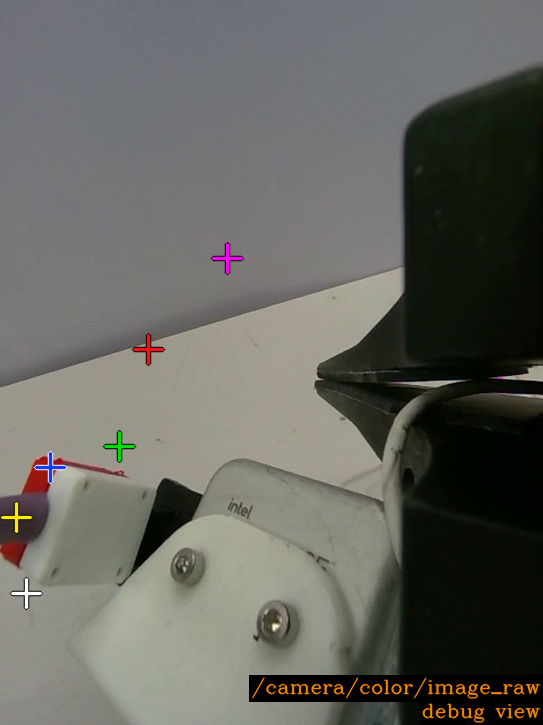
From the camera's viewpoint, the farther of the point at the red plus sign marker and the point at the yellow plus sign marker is the point at the red plus sign marker.
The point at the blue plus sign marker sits 7.7 centimetres from the camera.
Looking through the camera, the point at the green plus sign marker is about 50.0 centimetres away.
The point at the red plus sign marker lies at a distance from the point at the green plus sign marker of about 15.2 centimetres.
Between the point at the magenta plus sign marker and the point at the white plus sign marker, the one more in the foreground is the point at the white plus sign marker.
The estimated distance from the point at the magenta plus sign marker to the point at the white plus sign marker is 42.0 centimetres.
